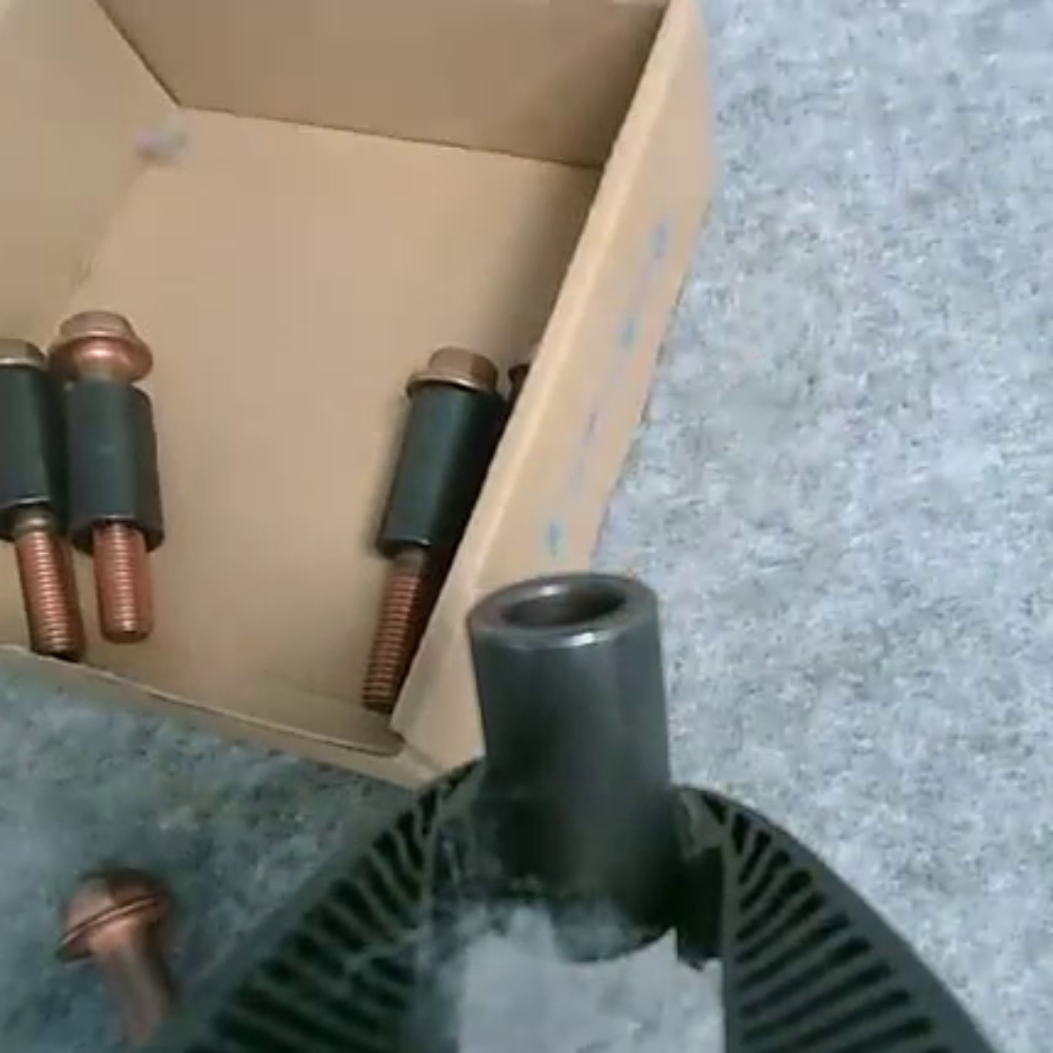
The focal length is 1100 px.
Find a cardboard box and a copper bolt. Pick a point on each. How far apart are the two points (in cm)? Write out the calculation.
Cardboard box: pixel (315, 190), depth ≈ 26.4 cm
Copper bolt: pixel (119, 909), depth ≈ 20.2 cm
Offset across the image ≈ 15.4 cm
Depth offset = 26.4 − 20.2 = 6.2 cm
Distance = √(offset across the image² + depth offset²) = √(15.4² + 6.2²) = 16.6 cm
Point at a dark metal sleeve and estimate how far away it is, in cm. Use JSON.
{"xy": [114, 452], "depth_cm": 23.1}
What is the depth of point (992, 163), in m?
0.245
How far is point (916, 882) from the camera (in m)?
0.193
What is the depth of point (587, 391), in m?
0.197
